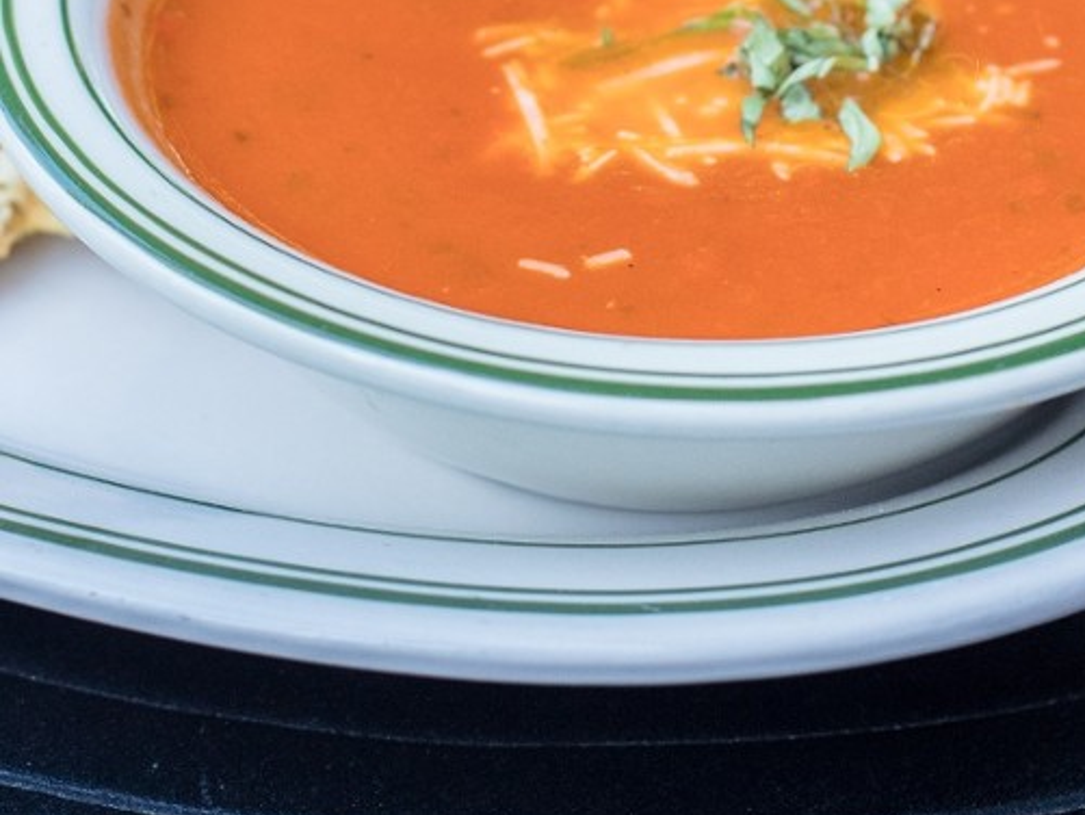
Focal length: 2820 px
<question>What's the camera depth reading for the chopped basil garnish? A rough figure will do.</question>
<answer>around 41cm</answer>
